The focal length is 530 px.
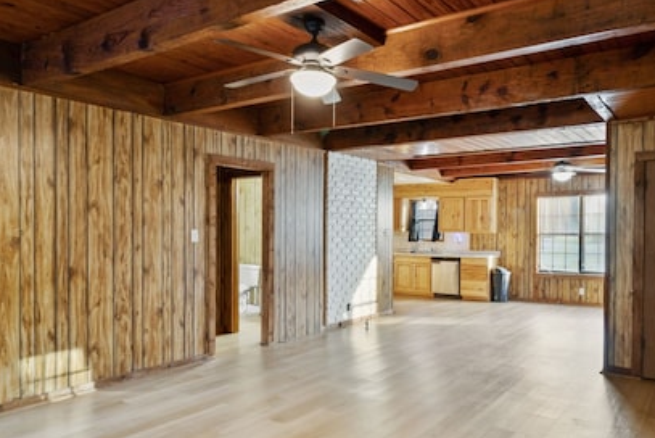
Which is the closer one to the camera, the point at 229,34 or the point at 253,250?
the point at 229,34

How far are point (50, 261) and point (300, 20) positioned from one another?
9.43 feet

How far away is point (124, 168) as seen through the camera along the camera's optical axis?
5.04 meters

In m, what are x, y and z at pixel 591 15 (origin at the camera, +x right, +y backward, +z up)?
(1.45, -2.88, 1.11)

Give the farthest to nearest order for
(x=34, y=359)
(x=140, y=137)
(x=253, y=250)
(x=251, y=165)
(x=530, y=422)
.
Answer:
1. (x=253, y=250)
2. (x=251, y=165)
3. (x=140, y=137)
4. (x=34, y=359)
5. (x=530, y=422)

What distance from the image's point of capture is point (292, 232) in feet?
22.3

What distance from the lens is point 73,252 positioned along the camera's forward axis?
463 cm

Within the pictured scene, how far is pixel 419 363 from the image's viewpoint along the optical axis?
5.47 meters

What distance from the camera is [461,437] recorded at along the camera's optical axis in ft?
11.3

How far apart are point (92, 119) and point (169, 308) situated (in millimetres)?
1914

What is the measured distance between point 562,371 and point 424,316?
366 cm

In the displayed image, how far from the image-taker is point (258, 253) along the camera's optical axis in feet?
30.0

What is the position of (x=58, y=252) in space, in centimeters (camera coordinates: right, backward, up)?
(-223, -453, -29)

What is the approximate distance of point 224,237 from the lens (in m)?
7.33

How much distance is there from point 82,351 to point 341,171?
13.9 ft

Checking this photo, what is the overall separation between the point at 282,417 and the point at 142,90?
3227mm

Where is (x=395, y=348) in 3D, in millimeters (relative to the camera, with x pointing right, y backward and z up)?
(808, -6181, -1549)

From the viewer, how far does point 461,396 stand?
4.28 meters

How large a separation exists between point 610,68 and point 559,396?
264cm

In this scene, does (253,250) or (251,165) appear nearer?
(251,165)

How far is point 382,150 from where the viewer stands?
7566 millimetres

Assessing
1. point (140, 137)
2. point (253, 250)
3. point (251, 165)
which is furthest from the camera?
point (253, 250)

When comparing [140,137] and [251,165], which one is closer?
[140,137]
